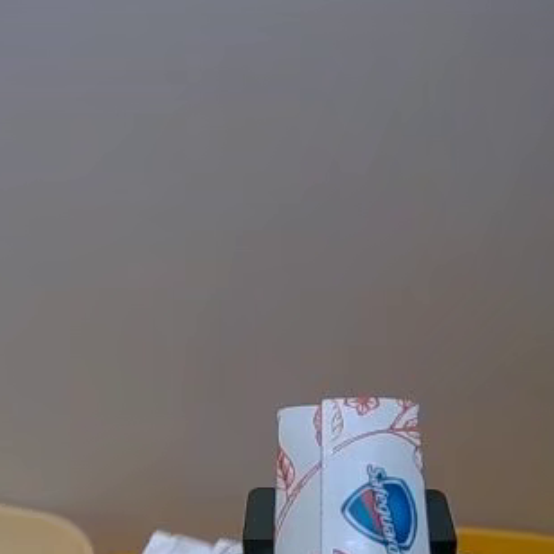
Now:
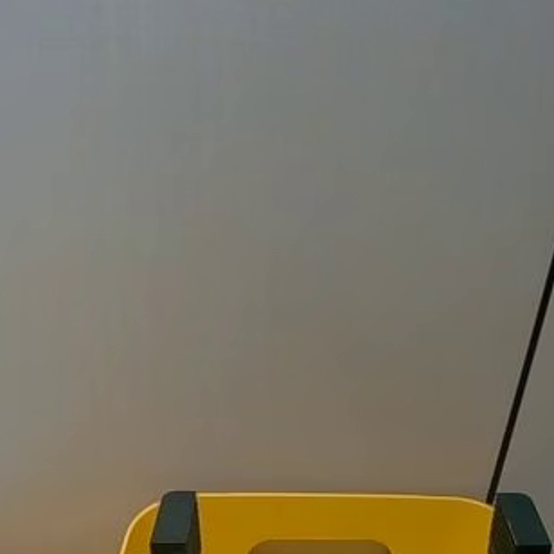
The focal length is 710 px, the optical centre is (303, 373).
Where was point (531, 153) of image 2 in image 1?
out of view
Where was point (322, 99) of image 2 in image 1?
out of view
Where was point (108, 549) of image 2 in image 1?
out of view
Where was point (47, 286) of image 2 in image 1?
[380, 336]
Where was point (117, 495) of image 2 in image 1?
hidden
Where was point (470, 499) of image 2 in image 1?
out of view
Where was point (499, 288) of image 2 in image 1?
out of view
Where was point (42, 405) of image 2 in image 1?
hidden
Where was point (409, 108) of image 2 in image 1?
out of view
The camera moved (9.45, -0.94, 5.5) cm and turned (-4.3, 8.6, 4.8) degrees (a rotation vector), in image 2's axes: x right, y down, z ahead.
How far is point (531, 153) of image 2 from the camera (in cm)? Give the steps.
Same point in image 1: out of view, so can't triangulate
Depth by eye ≈ 29.2 cm
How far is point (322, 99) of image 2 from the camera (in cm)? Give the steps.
Same point in image 1: out of view, so can't triangulate
Depth by eye ≈ 27.7 cm
